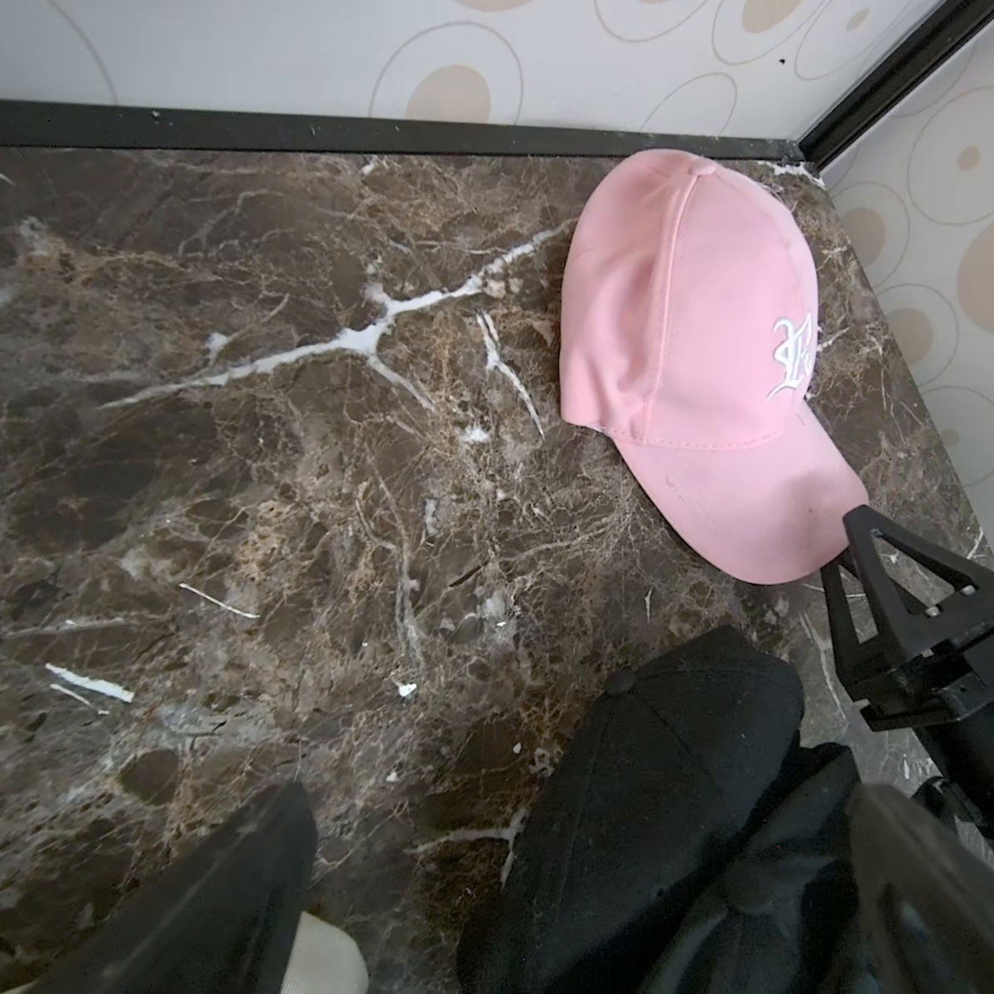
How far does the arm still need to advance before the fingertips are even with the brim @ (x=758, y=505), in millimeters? About 229 millimeters, forward only.
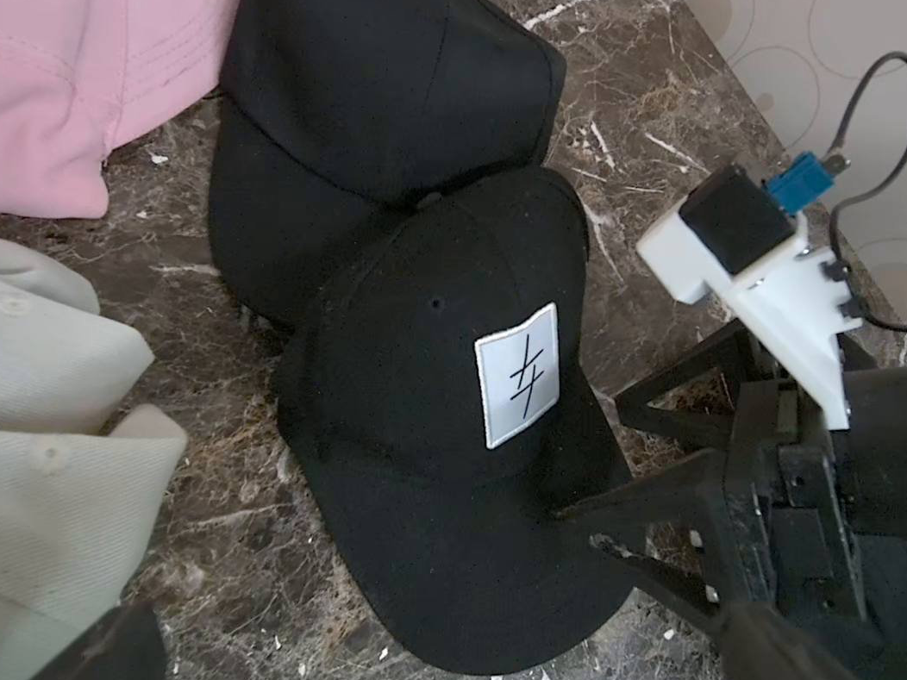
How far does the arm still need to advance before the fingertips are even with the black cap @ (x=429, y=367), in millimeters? About 134 millimeters, forward only.
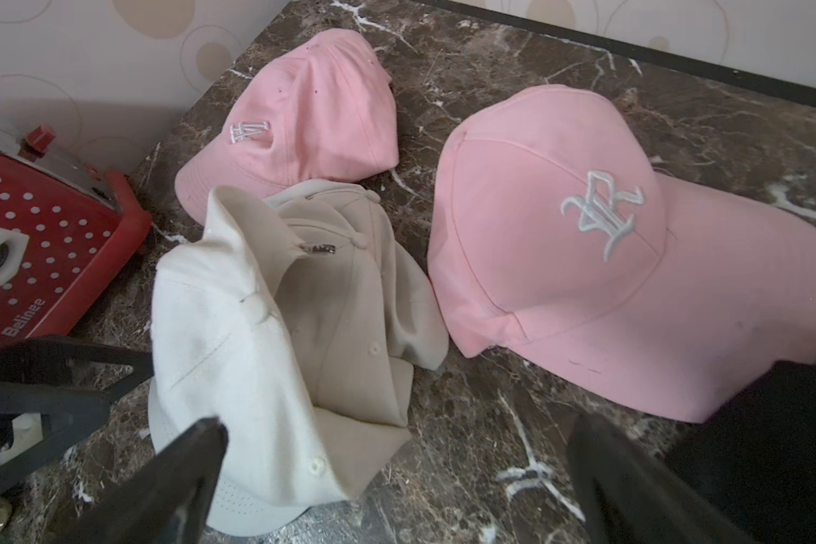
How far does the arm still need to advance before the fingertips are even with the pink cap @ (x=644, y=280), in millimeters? About 119 millimeters, forward only.
